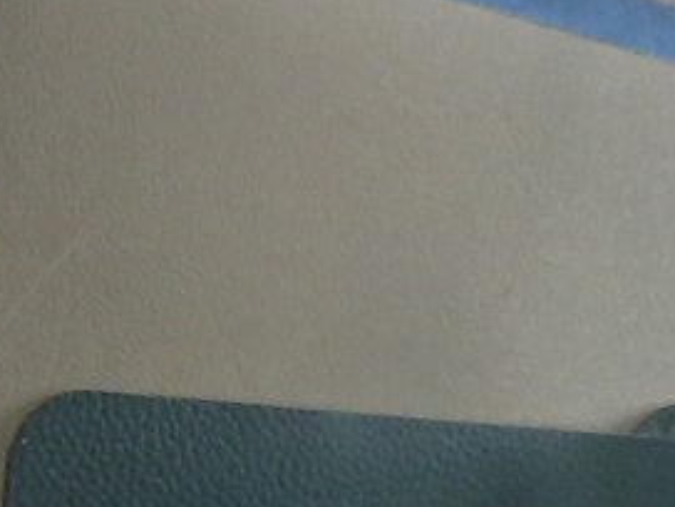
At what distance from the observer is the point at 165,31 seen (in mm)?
187

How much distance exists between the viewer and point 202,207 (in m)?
0.18

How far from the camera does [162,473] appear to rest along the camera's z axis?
17.8 cm

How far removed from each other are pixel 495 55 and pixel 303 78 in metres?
0.03

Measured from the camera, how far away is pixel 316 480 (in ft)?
0.60

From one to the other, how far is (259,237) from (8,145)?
0.134ft

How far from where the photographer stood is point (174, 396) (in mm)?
181

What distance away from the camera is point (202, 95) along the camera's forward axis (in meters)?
0.19

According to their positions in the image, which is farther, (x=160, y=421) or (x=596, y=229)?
(x=596, y=229)

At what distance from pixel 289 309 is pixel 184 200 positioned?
0.02 metres

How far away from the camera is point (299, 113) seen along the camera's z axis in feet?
0.62

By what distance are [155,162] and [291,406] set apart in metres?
0.04

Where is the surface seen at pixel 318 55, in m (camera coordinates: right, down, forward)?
(-0.003, -0.032, 0.192)

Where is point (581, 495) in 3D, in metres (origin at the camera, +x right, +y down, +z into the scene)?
(0.041, 0.040, 0.189)

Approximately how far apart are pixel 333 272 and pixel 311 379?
1.8cm

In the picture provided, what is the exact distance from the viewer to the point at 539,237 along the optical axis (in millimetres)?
197

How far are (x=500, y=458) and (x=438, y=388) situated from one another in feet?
0.05

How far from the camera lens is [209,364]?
183 mm

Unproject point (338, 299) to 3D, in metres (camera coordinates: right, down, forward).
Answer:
(0.000, 0.008, 0.188)
